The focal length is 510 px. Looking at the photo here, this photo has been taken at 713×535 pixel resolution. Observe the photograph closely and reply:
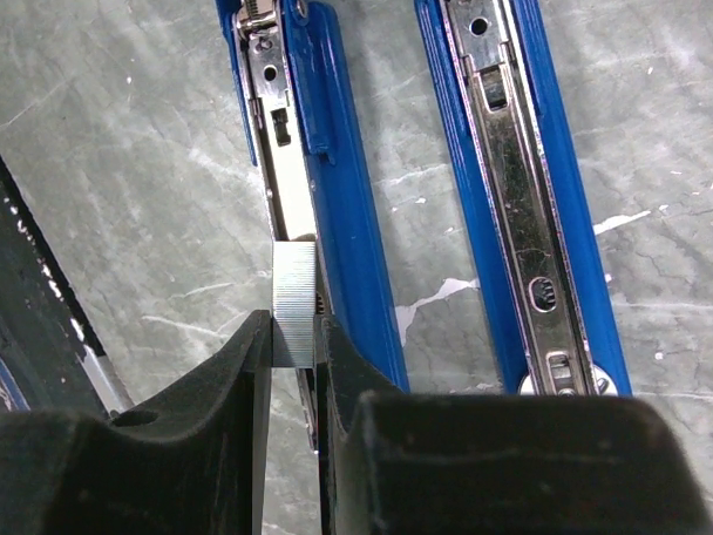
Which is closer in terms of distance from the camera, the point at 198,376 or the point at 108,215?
the point at 198,376

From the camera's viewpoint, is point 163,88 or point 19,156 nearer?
point 163,88

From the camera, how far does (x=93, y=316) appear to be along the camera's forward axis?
0.224m

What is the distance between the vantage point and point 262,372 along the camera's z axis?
0.352ft

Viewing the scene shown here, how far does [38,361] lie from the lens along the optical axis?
0.787 feet

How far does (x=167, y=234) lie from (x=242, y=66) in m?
0.084

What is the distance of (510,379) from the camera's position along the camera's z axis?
0.170m

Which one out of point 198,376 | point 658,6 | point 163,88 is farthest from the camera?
point 163,88

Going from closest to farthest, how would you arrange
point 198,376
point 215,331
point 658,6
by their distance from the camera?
point 198,376, point 658,6, point 215,331

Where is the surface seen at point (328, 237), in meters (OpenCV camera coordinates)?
(-0.009, -0.009, 0.158)

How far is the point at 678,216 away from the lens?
0.151 m

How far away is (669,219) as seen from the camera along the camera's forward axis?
0.500ft

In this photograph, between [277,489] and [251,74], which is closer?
[251,74]

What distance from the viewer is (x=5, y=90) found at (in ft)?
0.680

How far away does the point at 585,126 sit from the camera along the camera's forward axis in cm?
15.2

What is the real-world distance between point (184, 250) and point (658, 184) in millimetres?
164

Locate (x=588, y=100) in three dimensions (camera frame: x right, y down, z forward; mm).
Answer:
(66, -48, 150)

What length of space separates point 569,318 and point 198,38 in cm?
15.3

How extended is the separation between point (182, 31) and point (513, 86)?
11.9 centimetres

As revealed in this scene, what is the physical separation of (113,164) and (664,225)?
0.197 metres

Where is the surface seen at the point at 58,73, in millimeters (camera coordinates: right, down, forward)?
(-122, -80, 197)

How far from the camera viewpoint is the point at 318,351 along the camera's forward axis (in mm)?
118

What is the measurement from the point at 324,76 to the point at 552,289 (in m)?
0.093
